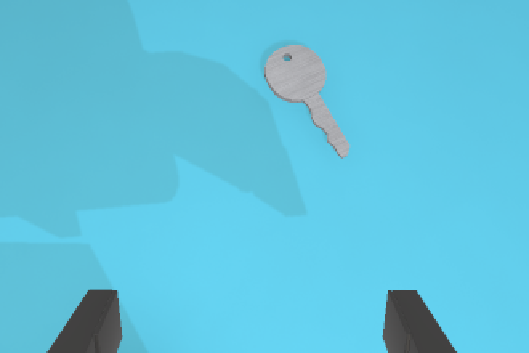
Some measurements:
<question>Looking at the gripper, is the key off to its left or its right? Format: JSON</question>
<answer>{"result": "right"}</answer>
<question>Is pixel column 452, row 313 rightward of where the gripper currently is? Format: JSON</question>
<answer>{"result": true}</answer>
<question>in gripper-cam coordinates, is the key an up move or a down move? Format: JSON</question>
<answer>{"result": "up"}</answer>
